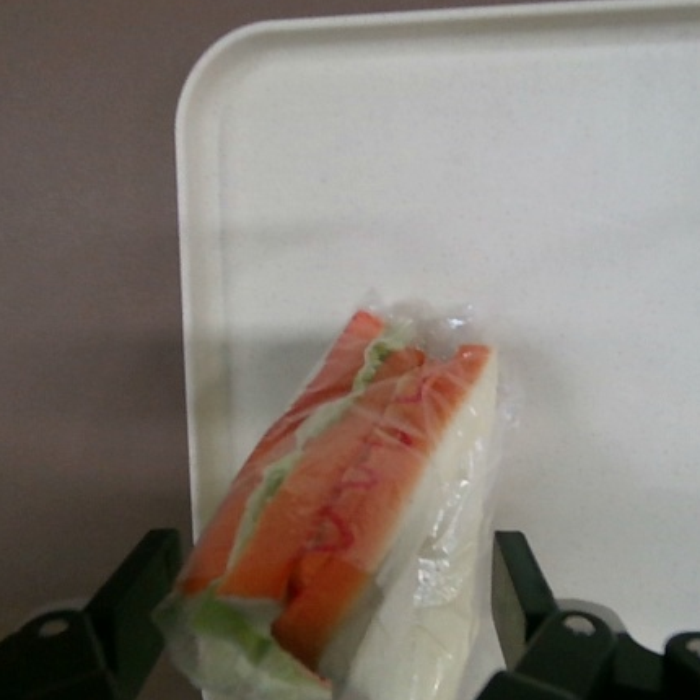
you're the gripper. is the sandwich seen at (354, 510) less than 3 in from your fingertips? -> Yes
